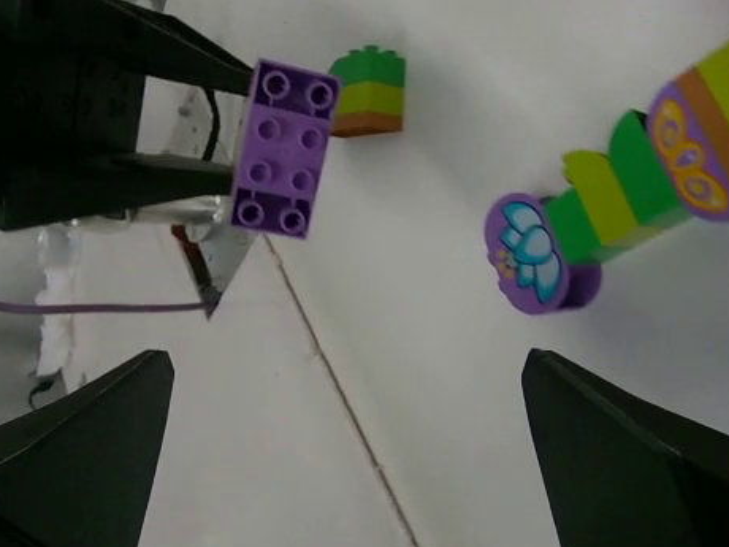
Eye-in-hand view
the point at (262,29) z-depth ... 54.5 cm.
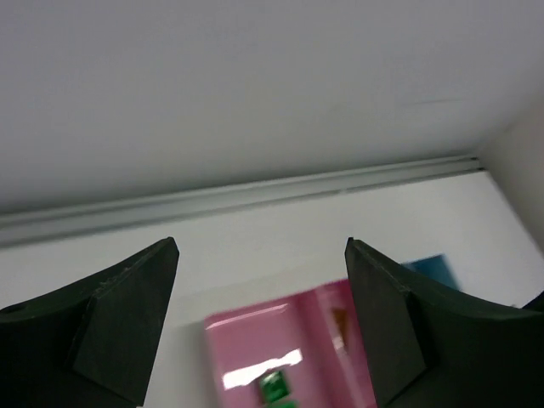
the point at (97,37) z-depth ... 28.4 cm.
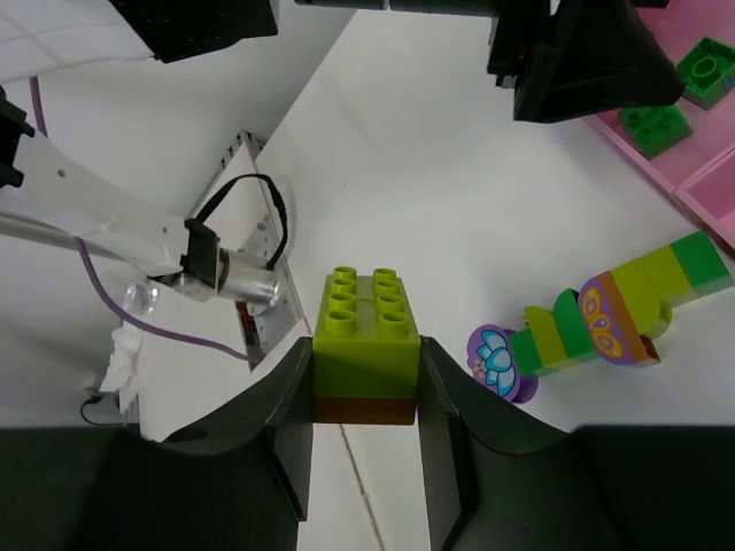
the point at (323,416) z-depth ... 13.7 cm.
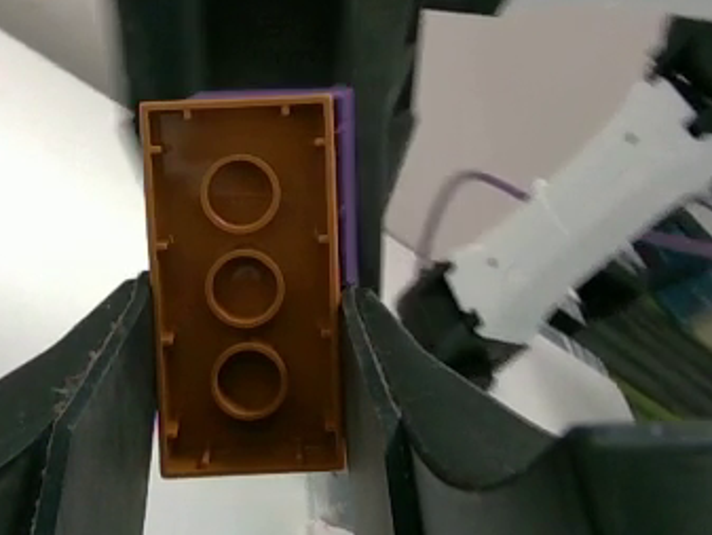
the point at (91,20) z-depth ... 71.4 cm.
